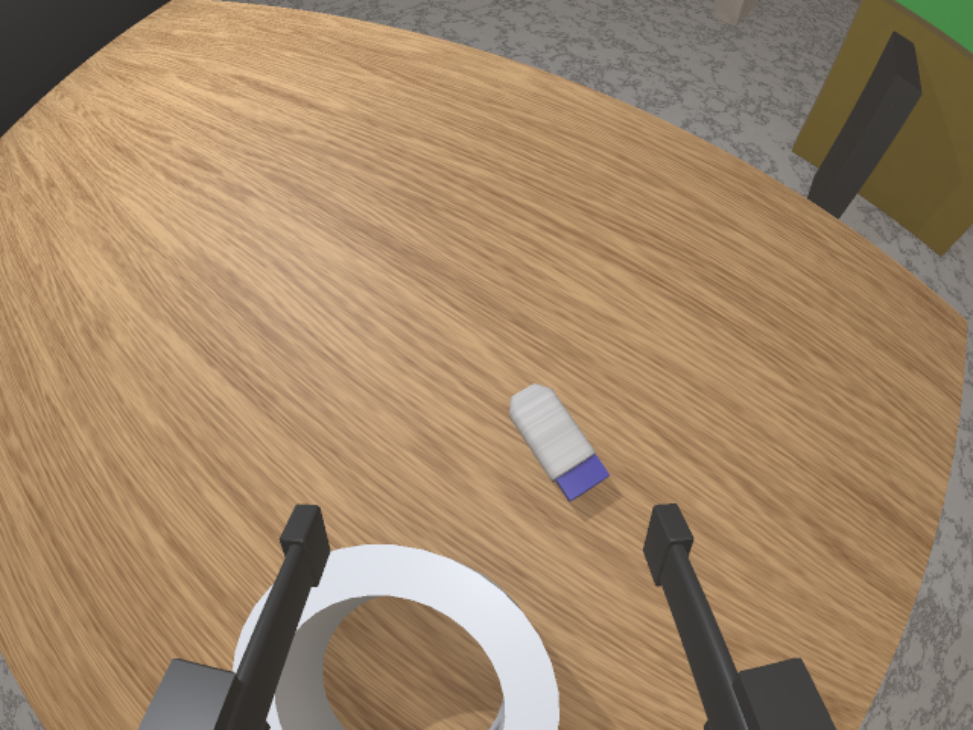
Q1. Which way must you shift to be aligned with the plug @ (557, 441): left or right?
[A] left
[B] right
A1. B

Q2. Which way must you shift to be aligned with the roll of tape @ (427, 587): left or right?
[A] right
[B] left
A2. B

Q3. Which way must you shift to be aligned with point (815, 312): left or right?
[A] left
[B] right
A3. B

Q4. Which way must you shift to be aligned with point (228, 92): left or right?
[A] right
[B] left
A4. B

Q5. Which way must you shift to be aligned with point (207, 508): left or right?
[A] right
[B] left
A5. B

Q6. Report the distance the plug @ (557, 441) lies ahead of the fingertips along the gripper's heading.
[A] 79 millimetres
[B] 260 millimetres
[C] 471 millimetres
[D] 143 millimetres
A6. A

